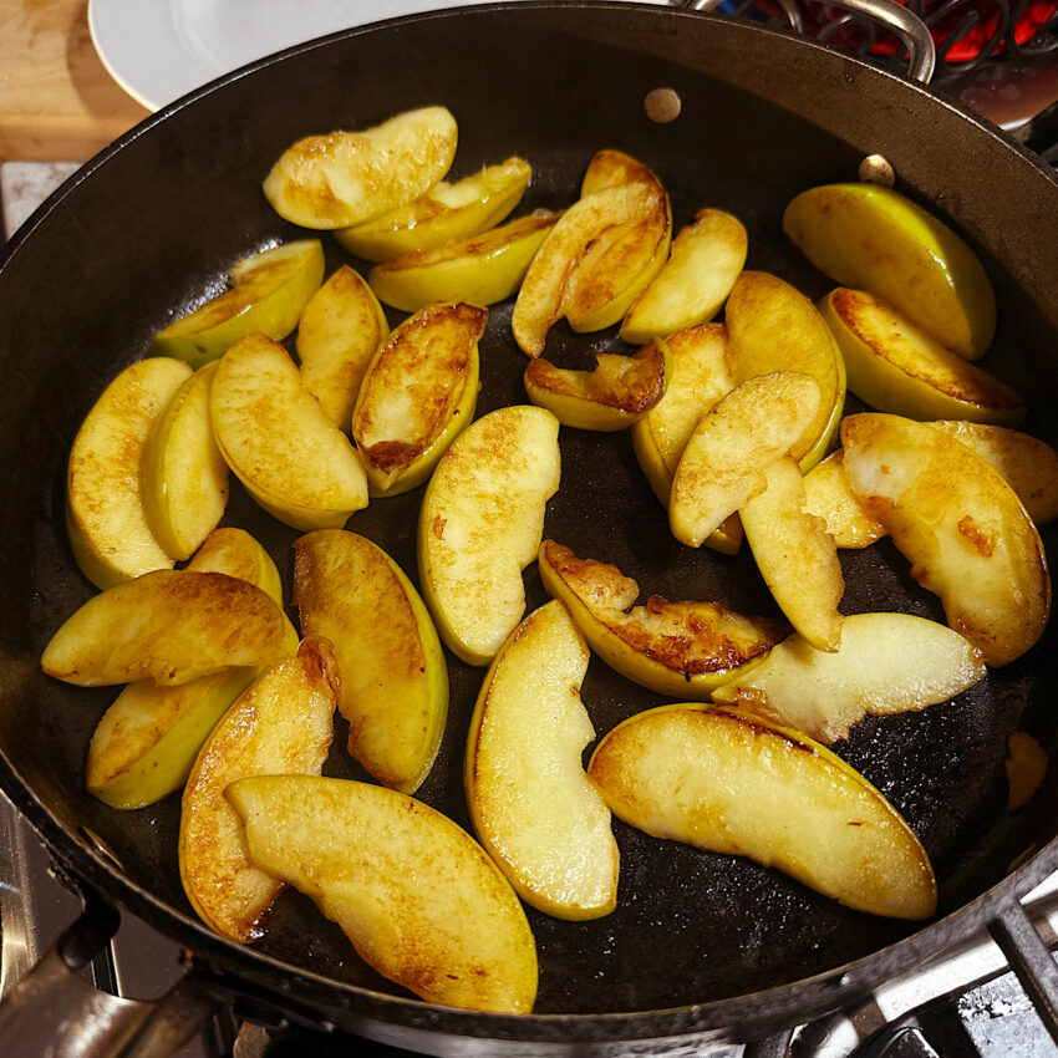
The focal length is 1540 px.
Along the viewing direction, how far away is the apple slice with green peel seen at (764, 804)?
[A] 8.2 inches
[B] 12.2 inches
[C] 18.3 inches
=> B
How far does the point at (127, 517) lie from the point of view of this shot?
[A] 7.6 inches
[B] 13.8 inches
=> B
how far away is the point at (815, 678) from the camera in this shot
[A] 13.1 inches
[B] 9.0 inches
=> A
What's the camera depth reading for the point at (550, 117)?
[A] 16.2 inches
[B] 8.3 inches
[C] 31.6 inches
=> A
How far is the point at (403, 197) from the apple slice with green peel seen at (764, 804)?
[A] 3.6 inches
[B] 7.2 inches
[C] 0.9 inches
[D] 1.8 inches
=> B
